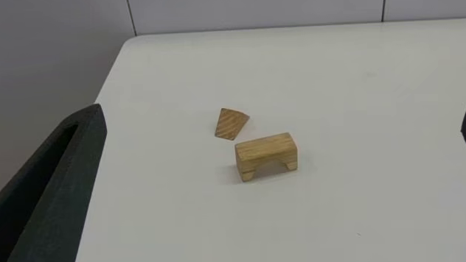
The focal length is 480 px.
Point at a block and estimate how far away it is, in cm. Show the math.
Pixel: (270, 149)
Edges: (236, 163), (296, 149)
Apparent size = √((296 − 236)² + (163 − 149)²) = 62 px
Physical size ≈ 6.2 cm
Depth = focal length × physical size / apparent size = 480 × 6.2 / 62 = 48.0 cm
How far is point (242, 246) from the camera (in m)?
0.429
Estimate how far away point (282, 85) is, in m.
0.631
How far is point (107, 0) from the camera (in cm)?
74.7
